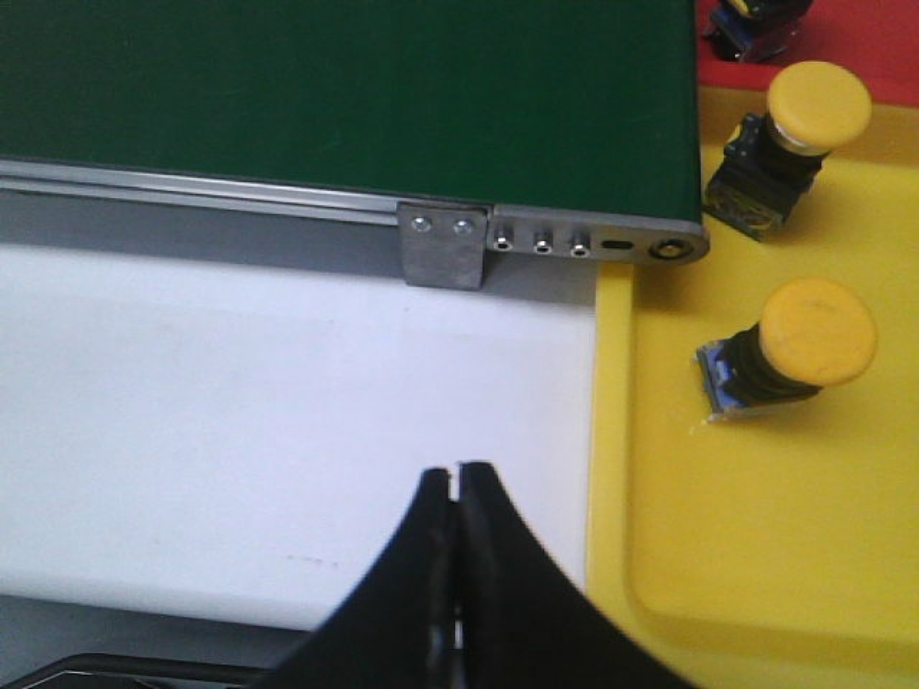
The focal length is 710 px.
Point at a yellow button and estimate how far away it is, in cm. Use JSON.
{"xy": [819, 333], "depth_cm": 23.3}
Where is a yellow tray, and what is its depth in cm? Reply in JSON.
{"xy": [754, 541], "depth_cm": 28.1}
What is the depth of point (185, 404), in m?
0.296
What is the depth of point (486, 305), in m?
0.316
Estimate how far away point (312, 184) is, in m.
0.256
